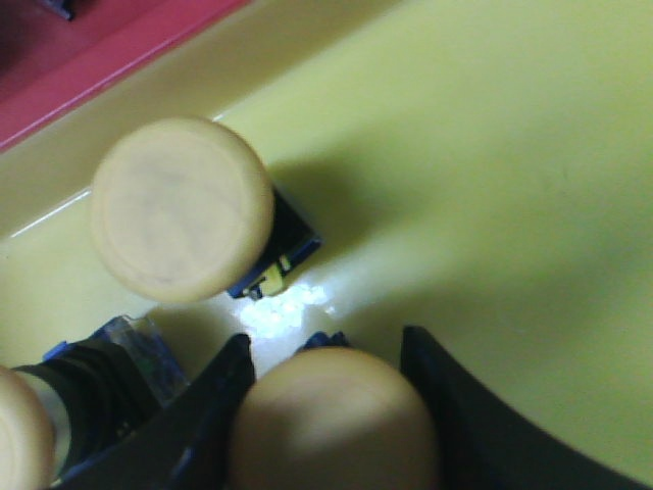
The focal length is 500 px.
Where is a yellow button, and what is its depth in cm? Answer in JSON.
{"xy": [182, 198], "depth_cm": 10.4}
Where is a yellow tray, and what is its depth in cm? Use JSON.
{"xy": [461, 145], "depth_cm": 17.3}
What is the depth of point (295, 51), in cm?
17.4
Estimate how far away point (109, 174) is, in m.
0.11
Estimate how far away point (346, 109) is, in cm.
17.9
